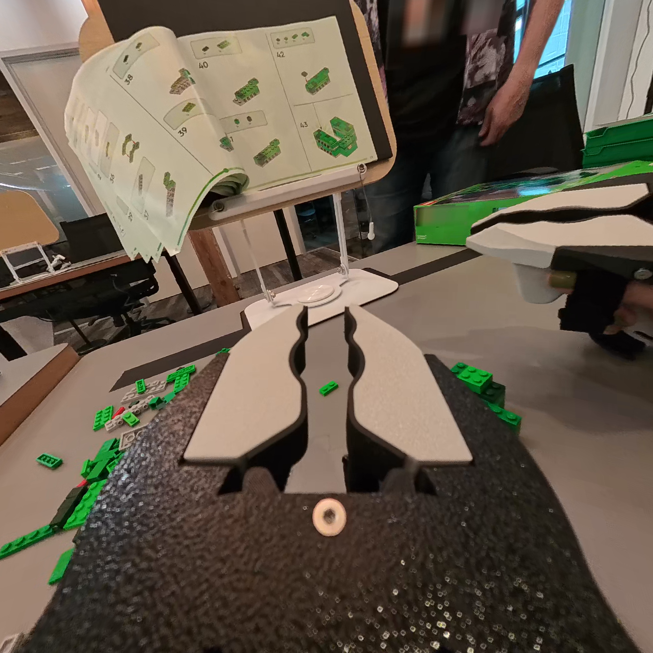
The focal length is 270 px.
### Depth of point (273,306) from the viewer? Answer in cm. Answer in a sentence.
In camera coordinates, point (273,306) has a depth of 45.2 centimeters.

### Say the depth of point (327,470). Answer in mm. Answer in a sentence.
The distance between the lens and point (327,470) is 180 millimeters.

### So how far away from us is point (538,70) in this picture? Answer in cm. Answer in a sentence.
The camera sees point (538,70) at a depth of 361.3 centimeters.

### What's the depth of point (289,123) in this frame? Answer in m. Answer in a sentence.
The camera is separated from point (289,123) by 0.342 meters.

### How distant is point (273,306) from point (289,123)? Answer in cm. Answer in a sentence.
distance from point (289,123) to point (273,306) is roughly 24.9 centimeters

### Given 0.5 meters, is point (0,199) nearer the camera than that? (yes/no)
No

